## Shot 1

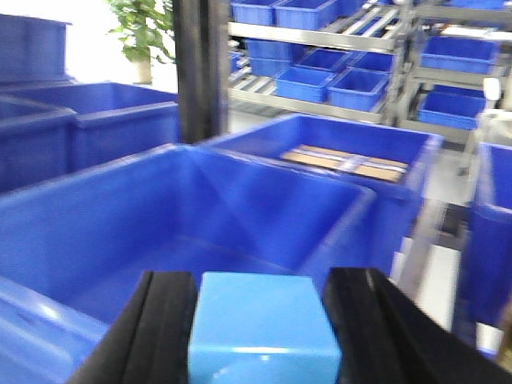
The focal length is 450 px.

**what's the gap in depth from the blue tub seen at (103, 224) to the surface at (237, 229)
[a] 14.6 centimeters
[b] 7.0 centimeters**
[a]

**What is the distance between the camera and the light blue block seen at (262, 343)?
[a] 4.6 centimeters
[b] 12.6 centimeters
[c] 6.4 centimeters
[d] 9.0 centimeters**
[d]

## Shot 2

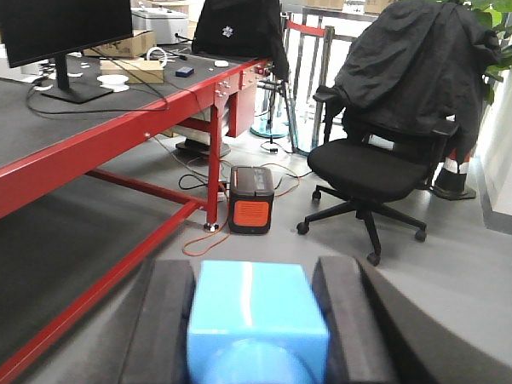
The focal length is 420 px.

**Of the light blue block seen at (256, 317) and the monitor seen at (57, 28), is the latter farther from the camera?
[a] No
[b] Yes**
[b]

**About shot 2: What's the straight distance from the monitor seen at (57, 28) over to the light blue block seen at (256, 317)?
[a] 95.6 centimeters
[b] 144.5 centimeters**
[b]

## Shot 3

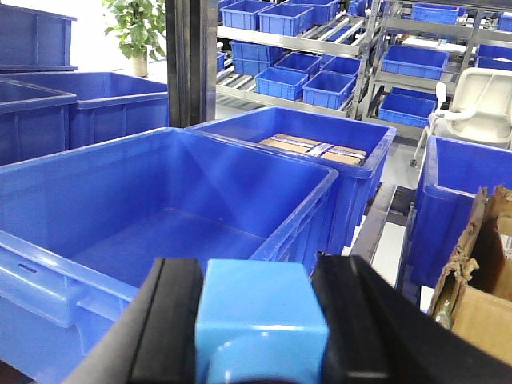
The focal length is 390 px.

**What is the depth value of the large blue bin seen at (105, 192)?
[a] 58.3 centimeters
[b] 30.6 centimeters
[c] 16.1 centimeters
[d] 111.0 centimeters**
[a]

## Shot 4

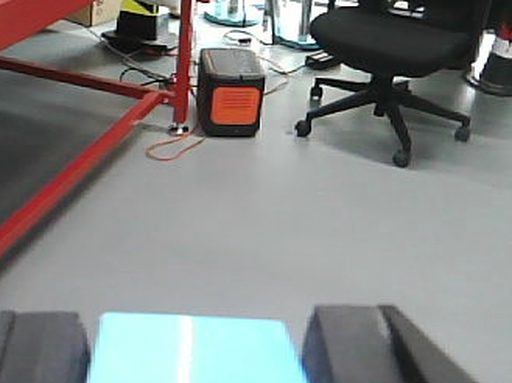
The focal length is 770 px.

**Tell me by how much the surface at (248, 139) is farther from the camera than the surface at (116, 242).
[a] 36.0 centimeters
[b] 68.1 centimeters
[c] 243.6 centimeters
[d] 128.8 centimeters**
[b]

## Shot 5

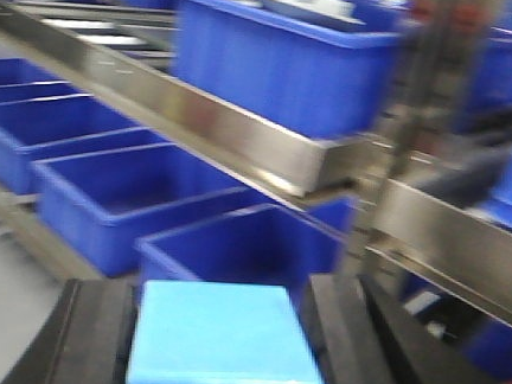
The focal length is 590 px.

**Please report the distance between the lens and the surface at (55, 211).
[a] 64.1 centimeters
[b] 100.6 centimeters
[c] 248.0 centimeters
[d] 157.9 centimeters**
[d]

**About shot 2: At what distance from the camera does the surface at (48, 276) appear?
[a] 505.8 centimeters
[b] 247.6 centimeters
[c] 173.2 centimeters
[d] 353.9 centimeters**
[c]

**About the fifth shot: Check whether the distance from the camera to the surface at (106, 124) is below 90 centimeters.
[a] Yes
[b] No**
[b]

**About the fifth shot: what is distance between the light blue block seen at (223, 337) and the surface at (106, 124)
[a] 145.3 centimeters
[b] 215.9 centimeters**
[b]

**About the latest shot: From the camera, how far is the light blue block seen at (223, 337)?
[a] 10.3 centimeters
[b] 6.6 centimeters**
[a]

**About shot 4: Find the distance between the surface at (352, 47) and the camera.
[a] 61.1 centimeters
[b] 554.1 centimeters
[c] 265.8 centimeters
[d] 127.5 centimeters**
[c]

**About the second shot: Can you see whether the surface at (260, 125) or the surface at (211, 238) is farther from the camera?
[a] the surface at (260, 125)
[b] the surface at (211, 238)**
[a]

